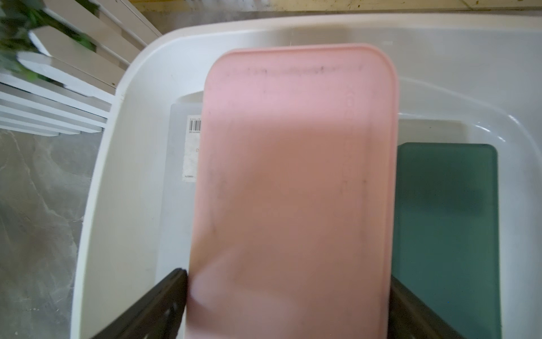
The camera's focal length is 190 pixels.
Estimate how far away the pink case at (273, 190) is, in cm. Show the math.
True size ≈ 8.6 cm
Edges: (196, 187), (393, 197)
Size in pixels = √((393 − 196)² + (197 − 187)²) = 197 px
Distance = focal length × true size / size in pixels = 190 × 8.6 / 197 = 8.3 cm
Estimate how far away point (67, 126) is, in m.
0.231
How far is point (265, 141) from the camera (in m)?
0.085
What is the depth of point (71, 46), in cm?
13.6
